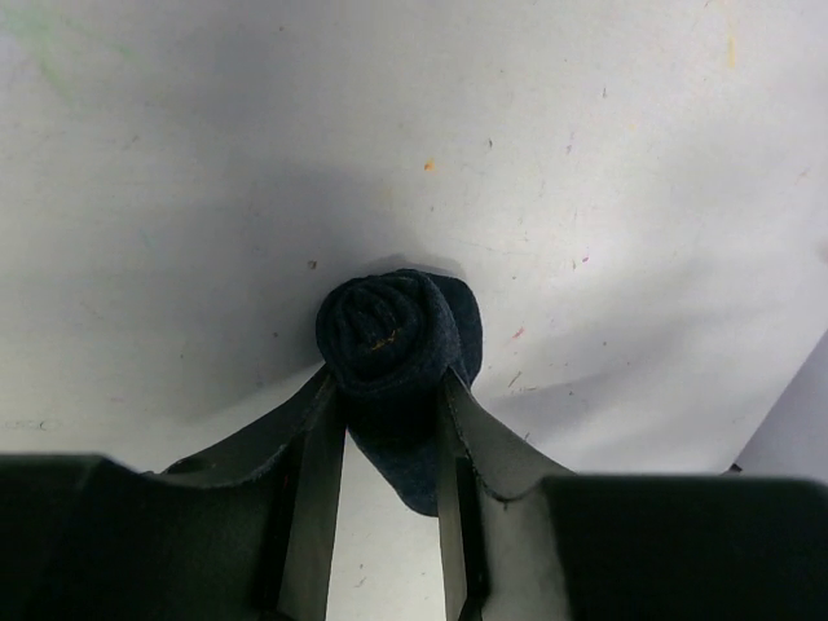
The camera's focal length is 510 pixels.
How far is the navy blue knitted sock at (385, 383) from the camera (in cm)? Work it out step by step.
Actual size: about 5.5 cm
Endpoints: (365, 453), (419, 272)
Size in the image = sqrt((419 - 365)^2 + (453 - 272)^2) = 189 px
Depth = focal length * actual size / size in the image = 510 * 5.5 / 189 = 14.8 cm
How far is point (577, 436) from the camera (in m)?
0.303
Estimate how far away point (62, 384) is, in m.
0.119
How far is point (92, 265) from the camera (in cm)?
10.9
